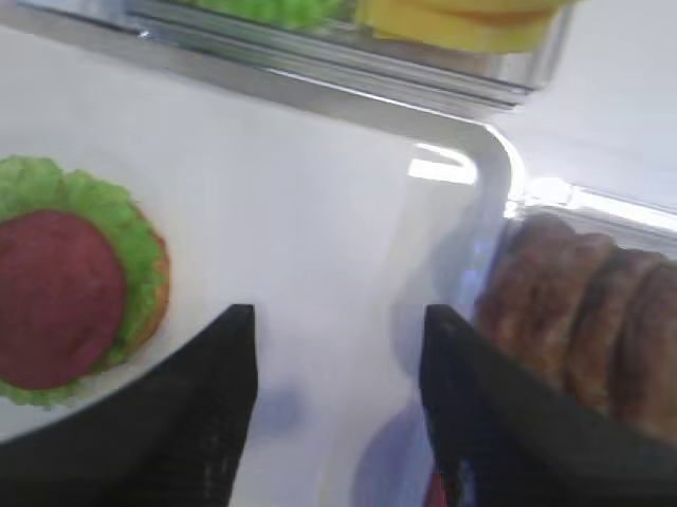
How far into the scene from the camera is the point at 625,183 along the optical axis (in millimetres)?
269

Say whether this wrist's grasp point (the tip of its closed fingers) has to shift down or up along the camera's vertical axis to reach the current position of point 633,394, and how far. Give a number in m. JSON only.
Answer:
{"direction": "down", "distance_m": 0.038}

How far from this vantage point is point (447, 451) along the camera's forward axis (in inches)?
3.90

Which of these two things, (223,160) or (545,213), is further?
(223,160)

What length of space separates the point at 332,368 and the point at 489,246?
10.2 cm

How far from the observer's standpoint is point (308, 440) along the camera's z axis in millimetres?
271

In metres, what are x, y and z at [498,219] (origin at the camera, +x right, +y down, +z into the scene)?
(0.075, -0.009, 0.246)

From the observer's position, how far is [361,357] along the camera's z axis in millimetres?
270

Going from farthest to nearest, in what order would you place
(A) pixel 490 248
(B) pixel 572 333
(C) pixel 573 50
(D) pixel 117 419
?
1. (C) pixel 573 50
2. (A) pixel 490 248
3. (B) pixel 572 333
4. (D) pixel 117 419

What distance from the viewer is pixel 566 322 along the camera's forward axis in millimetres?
207

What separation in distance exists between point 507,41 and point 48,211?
0.718 ft

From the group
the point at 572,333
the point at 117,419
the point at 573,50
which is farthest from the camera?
the point at 573,50

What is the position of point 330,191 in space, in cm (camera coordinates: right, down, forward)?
(-0.6, -2.4, 27.0)

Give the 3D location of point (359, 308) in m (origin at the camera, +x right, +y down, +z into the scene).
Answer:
(0.009, 0.037, 0.270)

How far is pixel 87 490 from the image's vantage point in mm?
49

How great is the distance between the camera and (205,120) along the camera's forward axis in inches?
10.65

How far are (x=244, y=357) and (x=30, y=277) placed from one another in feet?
0.512

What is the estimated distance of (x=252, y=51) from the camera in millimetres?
242

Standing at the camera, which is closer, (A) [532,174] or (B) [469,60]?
(B) [469,60]

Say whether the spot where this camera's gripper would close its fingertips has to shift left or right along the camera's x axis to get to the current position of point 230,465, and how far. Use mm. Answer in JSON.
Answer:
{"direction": "left", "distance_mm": 21}

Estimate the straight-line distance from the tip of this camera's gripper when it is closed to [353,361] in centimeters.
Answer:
15.3

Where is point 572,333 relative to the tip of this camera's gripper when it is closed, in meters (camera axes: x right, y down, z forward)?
(0.093, 0.013, 0.086)

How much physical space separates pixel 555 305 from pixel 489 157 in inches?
3.35

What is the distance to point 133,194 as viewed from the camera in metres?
0.271

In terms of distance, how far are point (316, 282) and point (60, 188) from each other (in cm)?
13.2

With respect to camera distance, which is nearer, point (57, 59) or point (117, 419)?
point (117, 419)

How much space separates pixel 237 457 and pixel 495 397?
0.056 meters
